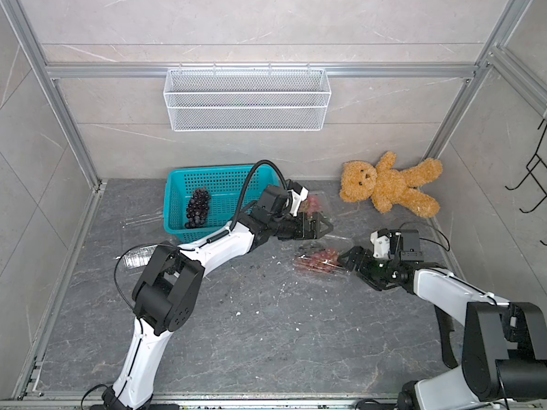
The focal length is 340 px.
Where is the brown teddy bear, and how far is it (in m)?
(383, 182), 1.127 m
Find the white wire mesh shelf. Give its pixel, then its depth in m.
(195, 104), 0.900 m
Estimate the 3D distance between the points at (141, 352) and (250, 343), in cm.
35.0
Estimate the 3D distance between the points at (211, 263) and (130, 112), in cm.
66.7
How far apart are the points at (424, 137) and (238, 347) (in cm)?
89.1
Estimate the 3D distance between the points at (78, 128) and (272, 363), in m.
0.920
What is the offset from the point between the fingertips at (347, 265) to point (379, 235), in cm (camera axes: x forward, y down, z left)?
-5.0, -8.9, -6.8
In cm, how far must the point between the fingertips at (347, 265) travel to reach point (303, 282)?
13.2
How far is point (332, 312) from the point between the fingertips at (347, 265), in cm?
13.3
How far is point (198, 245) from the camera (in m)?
0.609
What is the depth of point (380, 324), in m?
0.901
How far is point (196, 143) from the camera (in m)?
1.135
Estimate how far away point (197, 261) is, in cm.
57.2
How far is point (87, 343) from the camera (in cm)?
86.8
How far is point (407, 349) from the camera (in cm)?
85.8
